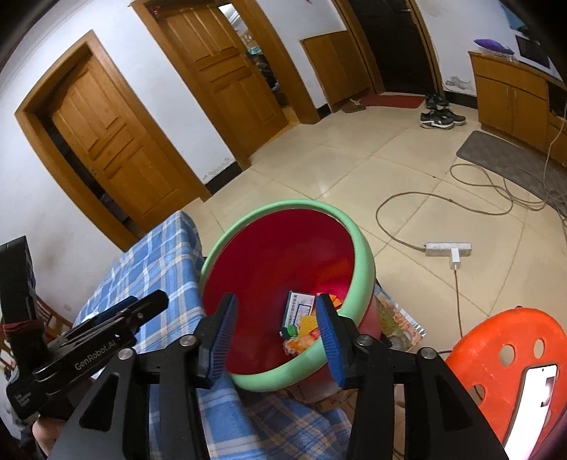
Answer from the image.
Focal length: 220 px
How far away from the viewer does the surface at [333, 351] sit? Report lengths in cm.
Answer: 8.0 centimetres
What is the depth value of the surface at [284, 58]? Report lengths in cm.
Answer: 148.9 centimetres
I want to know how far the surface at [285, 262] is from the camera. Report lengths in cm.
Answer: 38.4 centimetres
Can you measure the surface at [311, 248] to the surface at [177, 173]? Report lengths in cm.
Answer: 186.0 centimetres
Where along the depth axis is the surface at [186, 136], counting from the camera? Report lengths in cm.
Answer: 150.1 centimetres
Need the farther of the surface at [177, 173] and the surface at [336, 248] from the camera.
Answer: the surface at [177, 173]
